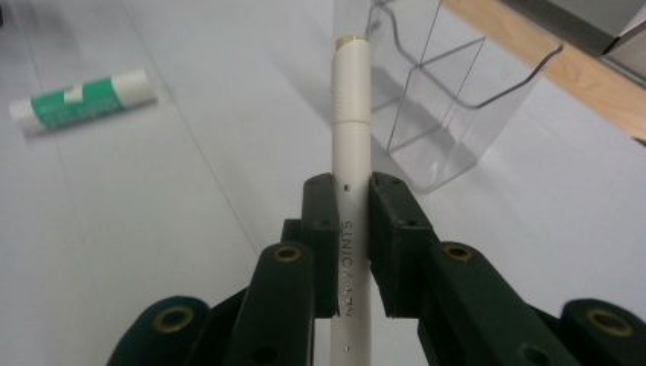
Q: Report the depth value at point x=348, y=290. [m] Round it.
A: 0.09 m
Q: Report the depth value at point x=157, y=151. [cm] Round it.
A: 25 cm
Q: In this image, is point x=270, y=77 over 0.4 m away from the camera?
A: no
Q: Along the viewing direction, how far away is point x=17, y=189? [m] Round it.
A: 0.23 m
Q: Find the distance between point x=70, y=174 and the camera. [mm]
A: 239 mm
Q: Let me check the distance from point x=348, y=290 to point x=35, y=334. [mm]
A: 198 mm
